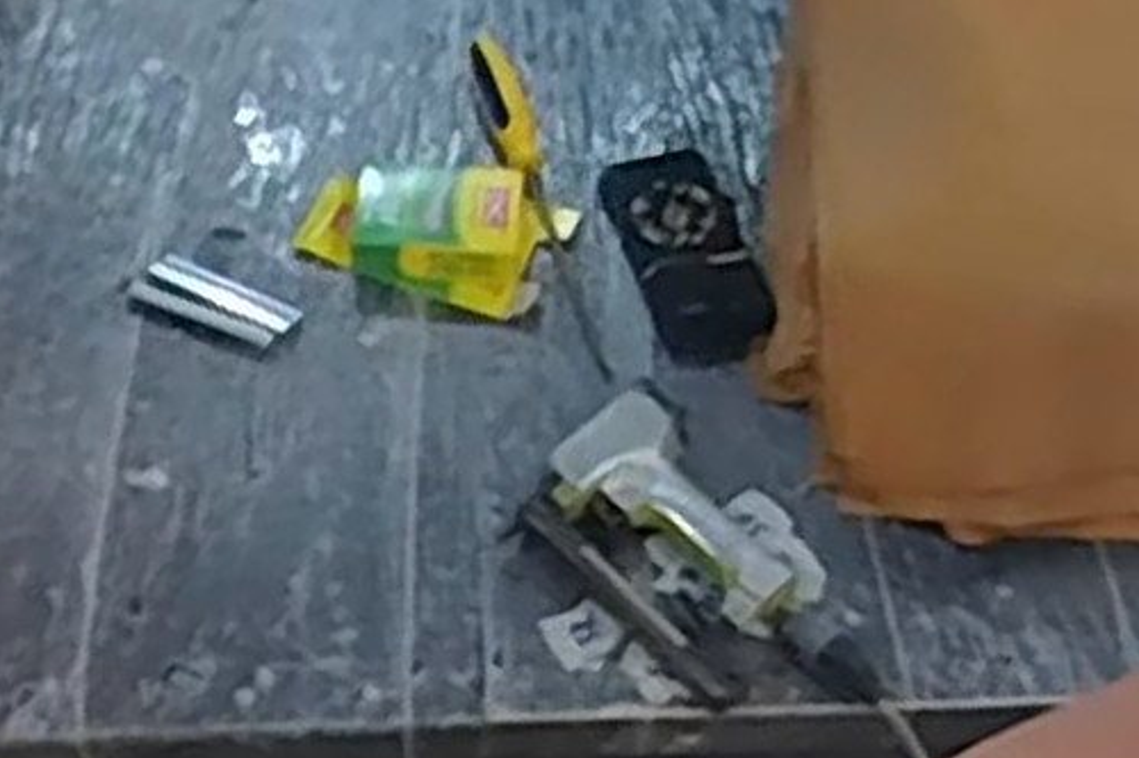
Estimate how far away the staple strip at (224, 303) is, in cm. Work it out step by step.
Opposite edges: (141, 272), (290, 333)
True size ≈ 10.3 cm
Size in the image = √((290 − 141)² + (333 − 272)²) = 161 px
Focal length ≈ 1810 px
Distance = focal length × true size ÷ size in the image = 1810 × 10.3 ÷ 161 = 115.8 cm
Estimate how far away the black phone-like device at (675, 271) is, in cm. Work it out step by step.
Opposite edges: (647, 157), (735, 361)
True size ≈ 15.3 cm
Size in the image = √((735 − 647)² + (361 − 157)²) = 222 px
Distance = focal length × true size ÷ size in the image = 1810 × 15.3 ÷ 222 = 124.7 cm
